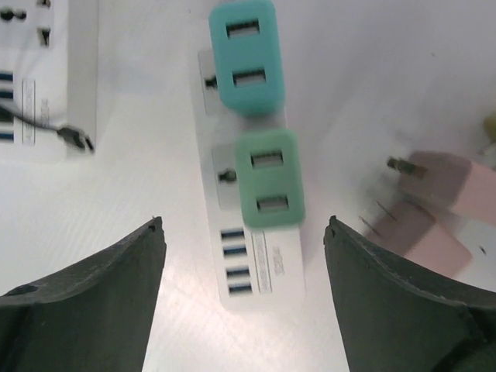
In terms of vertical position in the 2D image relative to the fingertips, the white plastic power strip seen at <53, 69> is further up.
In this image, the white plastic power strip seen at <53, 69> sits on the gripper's left.
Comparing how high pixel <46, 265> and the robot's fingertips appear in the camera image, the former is lower.
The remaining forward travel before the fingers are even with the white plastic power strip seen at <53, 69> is 7.6 cm.
